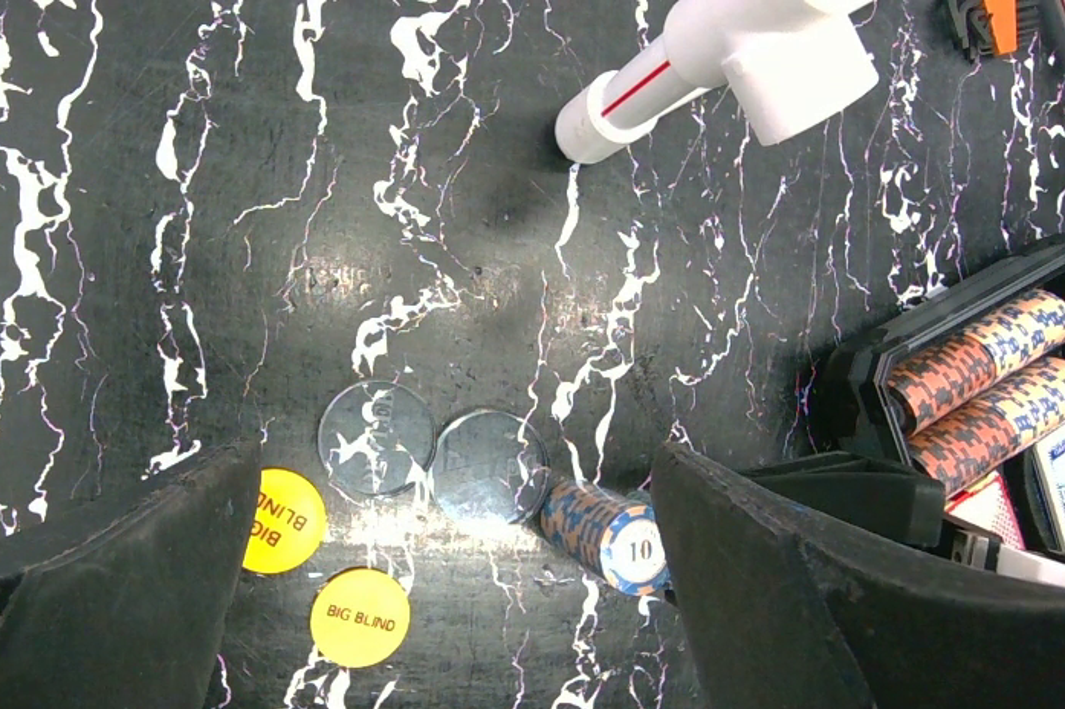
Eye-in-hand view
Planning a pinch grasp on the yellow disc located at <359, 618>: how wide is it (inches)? 1.9 inches
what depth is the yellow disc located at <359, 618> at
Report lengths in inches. 12.6 inches
